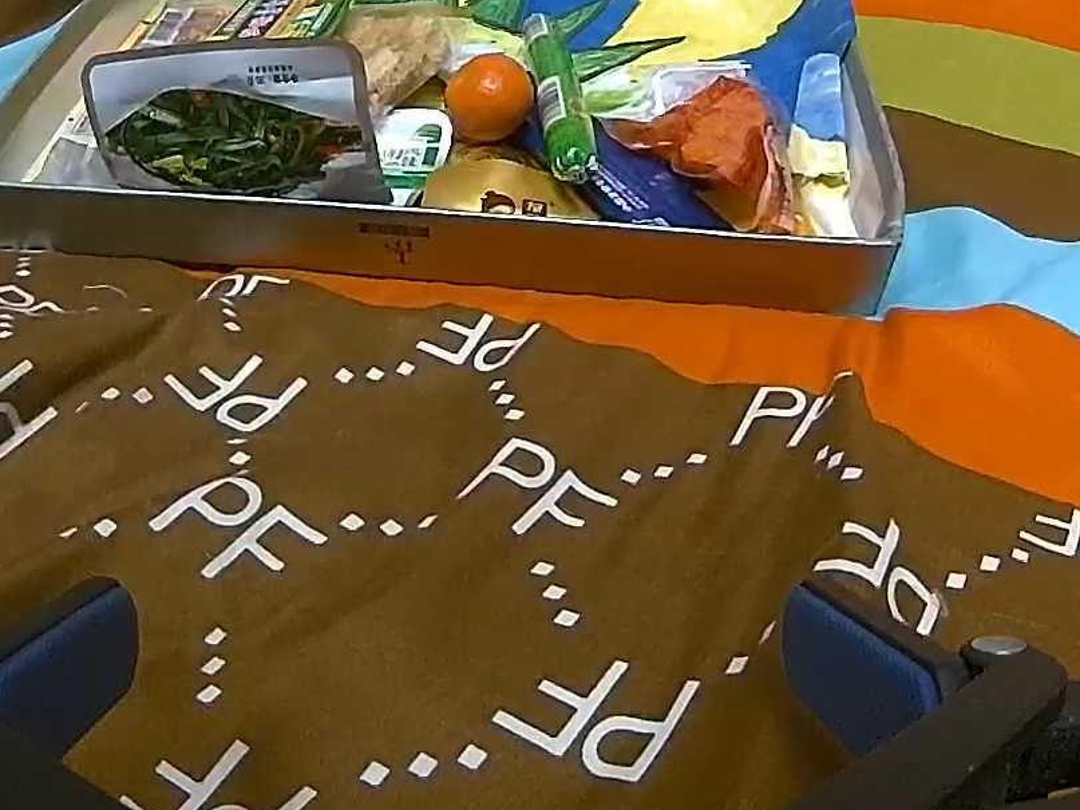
Prompt: Pulling the orange packet located at x=717, y=134 toward the side edge of the photo it's closest to: left or right?
1: left
2: right
Response: 2

Prompt: A vertical line sweeps across the photo from right to left. Which does it reach last, the orange packet located at x=717, y=134 or the mandarin located at x=493, y=94?
1: the mandarin
2: the orange packet
Response: 1

